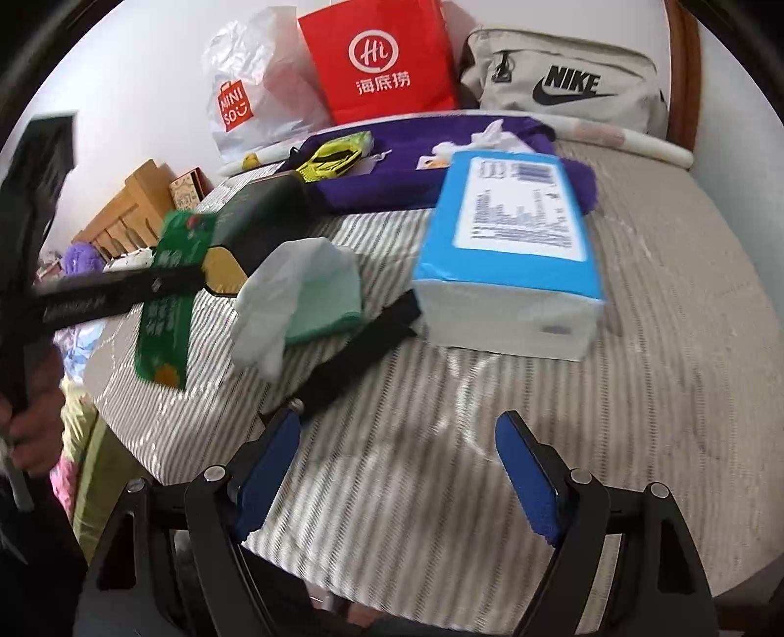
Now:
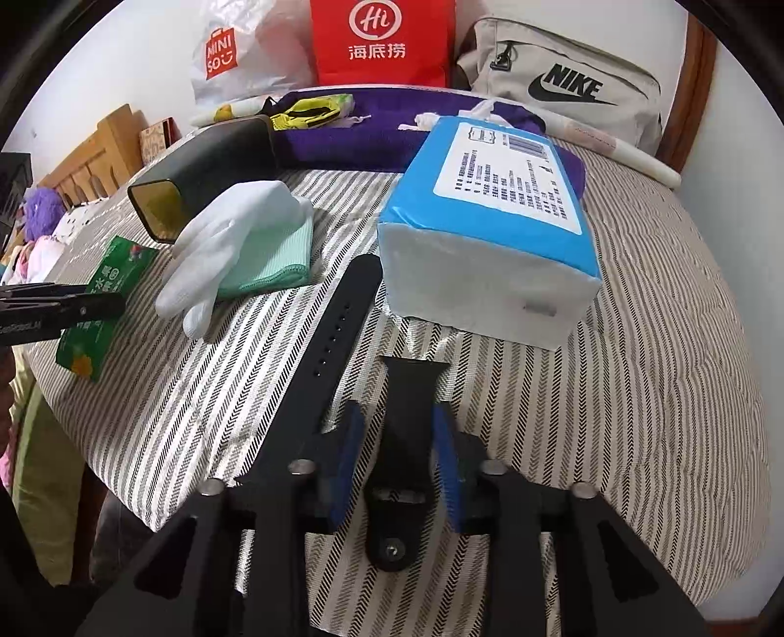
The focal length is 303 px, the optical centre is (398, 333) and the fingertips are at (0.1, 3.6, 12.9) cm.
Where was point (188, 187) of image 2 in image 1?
[239, 248]
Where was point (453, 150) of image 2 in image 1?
[468, 193]
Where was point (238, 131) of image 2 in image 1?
[273, 190]
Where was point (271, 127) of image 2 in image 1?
[302, 180]
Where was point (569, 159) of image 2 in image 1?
[578, 169]
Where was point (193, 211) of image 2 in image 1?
[248, 269]
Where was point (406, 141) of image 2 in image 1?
[427, 182]
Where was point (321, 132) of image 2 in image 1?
[349, 179]
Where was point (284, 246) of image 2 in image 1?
[337, 295]
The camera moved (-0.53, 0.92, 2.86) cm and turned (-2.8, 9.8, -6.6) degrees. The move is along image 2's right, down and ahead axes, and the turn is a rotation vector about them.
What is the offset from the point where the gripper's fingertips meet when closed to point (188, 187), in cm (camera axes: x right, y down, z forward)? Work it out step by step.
Same point in image 1: (239, 248)
Lens distortion: too large to triangulate
Estimated depth ≈ 14.9 cm
Right of the camera ≈ -14.0 cm
Down from the camera ≈ -9.8 cm
From the fingertips = (right, down, depth) - fingertips = (-14.0, -9.8, 14.9) - (0.1, 3.6, 12.9) = (-14.1, -13.4, 2.0) cm
Would the fingertips close on that exact spot? no
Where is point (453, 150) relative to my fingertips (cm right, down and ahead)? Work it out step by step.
Same point in image 1: (468, 193)
Lens distortion: too large to triangulate
Estimated depth ≈ 13.7 cm
Right of the camera ≈ 3.0 cm
Down from the camera ≈ -9.7 cm
From the fingertips = (right, down, depth) - fingertips = (3.0, -9.7, 13.7) - (0.1, 3.6, 12.9) = (2.9, -13.3, 0.8) cm
Would the fingertips close on that exact spot? no
